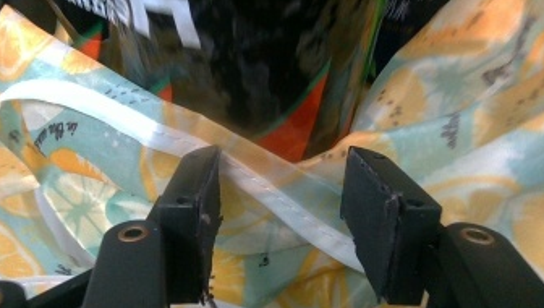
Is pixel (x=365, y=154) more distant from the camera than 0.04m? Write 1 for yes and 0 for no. 1
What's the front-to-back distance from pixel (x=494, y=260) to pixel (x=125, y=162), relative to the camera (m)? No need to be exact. about 0.04m
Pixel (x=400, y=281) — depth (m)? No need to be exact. about 0.07m
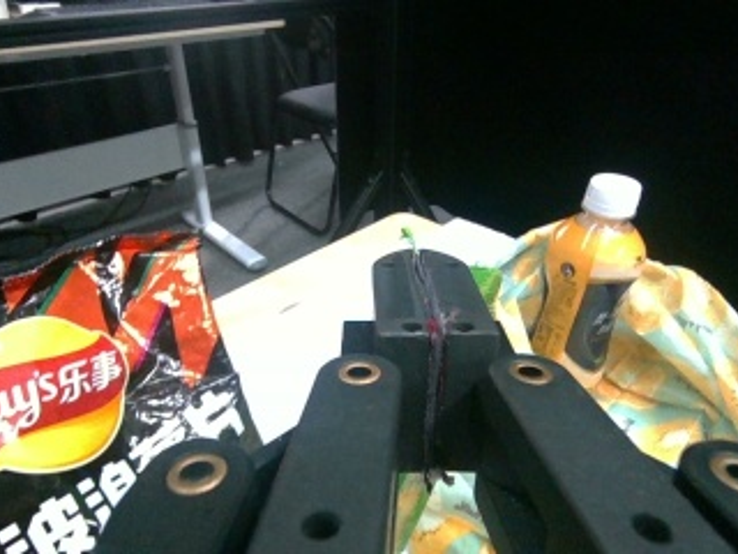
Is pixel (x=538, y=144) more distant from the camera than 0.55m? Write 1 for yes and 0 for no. 1
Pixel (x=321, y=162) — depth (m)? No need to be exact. about 2.44m
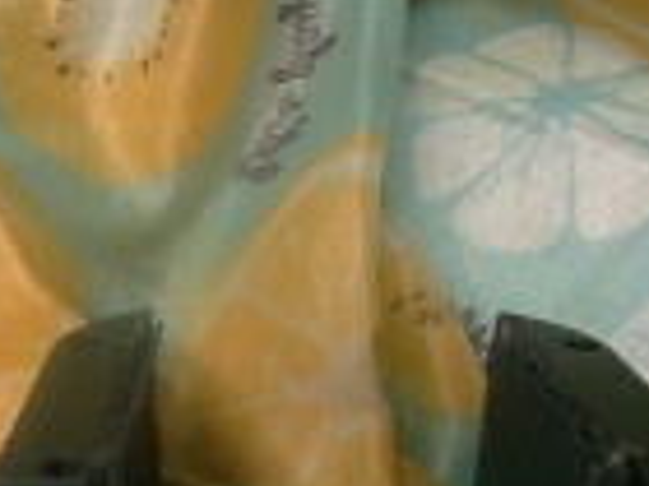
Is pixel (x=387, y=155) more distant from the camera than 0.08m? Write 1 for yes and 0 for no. 1
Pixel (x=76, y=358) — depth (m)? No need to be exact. about 0.09m
